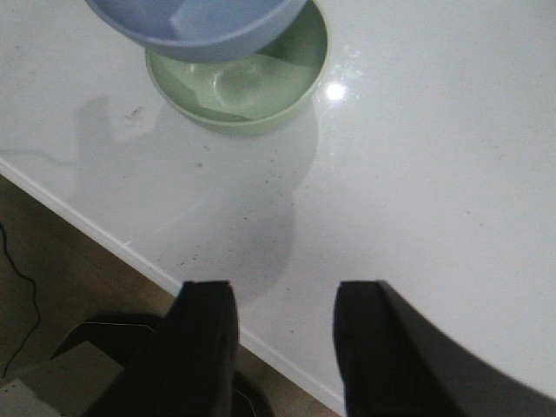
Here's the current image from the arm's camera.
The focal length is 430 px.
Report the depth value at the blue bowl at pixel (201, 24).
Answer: I'd say 12.8 in.
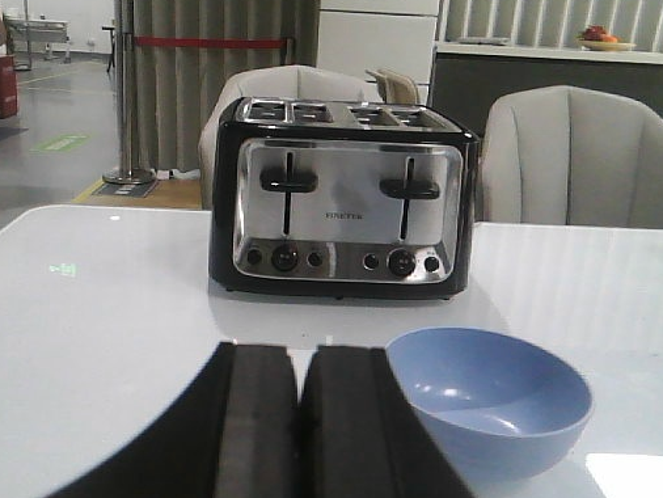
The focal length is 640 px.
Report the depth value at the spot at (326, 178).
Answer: I'd say 24.0 in.
